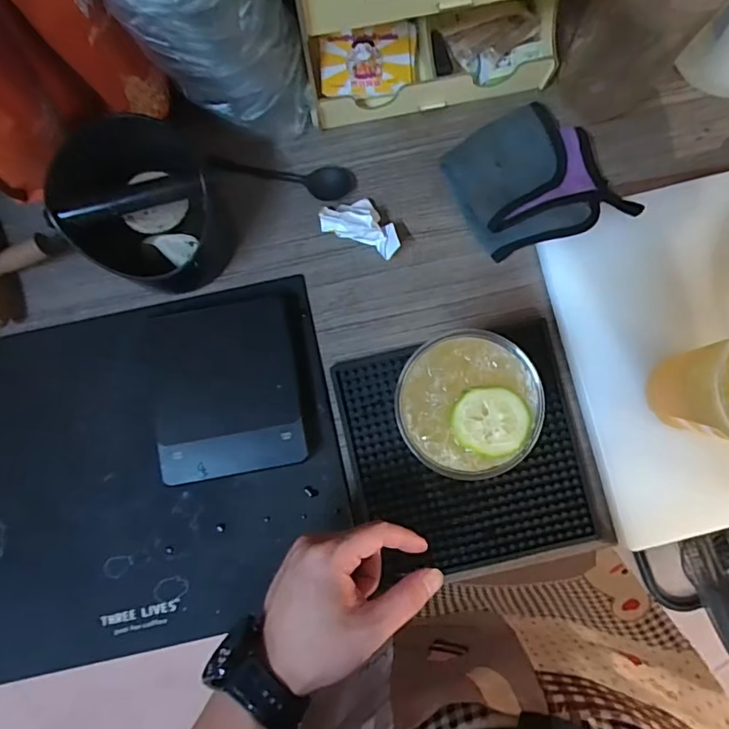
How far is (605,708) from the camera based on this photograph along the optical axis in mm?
300

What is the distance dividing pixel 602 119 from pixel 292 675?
0.535 meters

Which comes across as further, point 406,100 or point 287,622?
point 406,100

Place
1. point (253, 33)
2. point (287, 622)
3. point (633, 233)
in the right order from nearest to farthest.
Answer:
1. point (287, 622)
2. point (253, 33)
3. point (633, 233)

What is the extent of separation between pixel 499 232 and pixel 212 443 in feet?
1.014

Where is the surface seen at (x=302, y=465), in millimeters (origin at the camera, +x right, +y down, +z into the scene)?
(-54, 88, 453)

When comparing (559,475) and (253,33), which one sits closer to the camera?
(253,33)

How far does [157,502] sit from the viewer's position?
17.54 inches

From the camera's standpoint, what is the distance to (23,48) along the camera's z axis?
0.324 m

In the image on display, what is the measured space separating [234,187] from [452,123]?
0.215 m

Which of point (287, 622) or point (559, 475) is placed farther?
point (559, 475)

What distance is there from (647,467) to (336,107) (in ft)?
1.358

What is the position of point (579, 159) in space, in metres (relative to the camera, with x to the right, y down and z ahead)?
(0.193, -0.184, 0.464)

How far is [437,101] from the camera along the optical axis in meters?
0.484

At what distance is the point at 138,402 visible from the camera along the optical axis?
436mm

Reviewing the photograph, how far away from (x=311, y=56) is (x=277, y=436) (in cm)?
32.9

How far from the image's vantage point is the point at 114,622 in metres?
0.450

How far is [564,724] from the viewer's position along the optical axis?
29.1 cm

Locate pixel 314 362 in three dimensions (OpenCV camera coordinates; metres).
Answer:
(-0.045, -0.002, 0.466)

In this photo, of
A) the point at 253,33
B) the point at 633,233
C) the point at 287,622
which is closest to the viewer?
the point at 287,622

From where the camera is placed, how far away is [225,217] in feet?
1.572

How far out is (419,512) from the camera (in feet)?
1.483

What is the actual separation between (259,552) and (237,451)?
95mm
